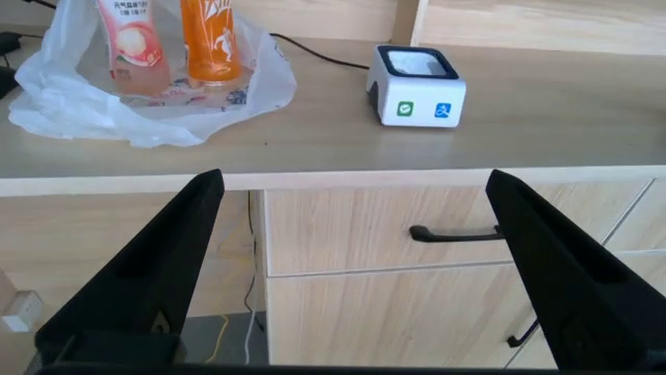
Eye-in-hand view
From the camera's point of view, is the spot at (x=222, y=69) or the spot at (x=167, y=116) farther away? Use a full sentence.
Of the spot at (x=167, y=116) and the spot at (x=222, y=69), the one with the larger depth is the spot at (x=222, y=69).
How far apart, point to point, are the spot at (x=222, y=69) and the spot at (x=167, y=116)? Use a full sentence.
The 3D distance between the spot at (x=222, y=69) and the spot at (x=167, y=116) comes to 5.9 in.
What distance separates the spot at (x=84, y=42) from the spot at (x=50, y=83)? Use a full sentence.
Going straight from the spot at (x=84, y=42) to the spot at (x=50, y=83) covers 6.3 in.
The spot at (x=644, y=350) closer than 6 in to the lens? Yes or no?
Yes.
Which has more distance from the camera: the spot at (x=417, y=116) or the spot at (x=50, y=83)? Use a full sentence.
Between the spot at (x=50, y=83) and the spot at (x=417, y=116), the greater distance from the camera belongs to the spot at (x=417, y=116).
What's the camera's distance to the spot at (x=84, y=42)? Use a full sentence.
The camera is separated from the spot at (x=84, y=42) by 15.9 in.
